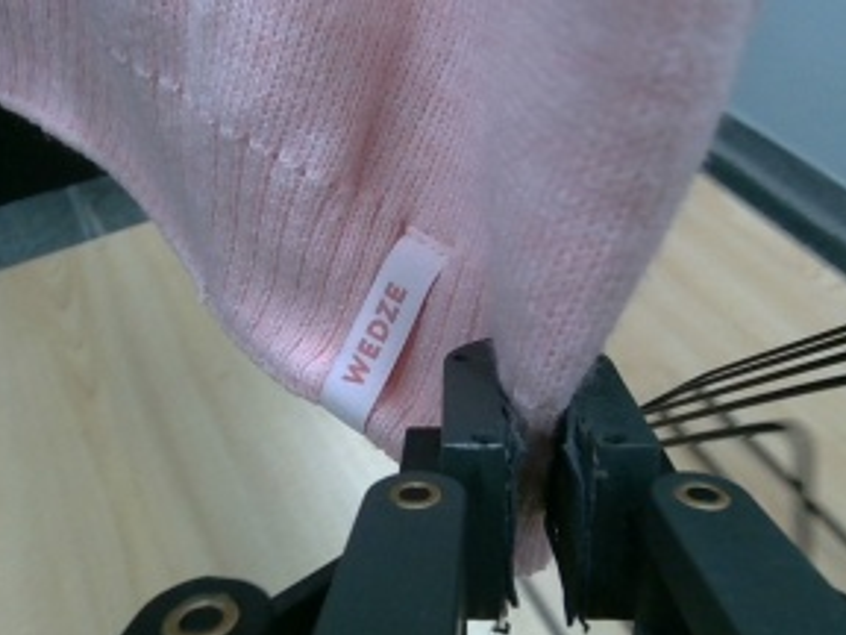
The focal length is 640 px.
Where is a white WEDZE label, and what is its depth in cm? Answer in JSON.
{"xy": [383, 330], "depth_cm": 13.8}
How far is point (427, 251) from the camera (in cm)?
12.6
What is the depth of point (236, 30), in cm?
10.6
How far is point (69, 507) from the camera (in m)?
0.331
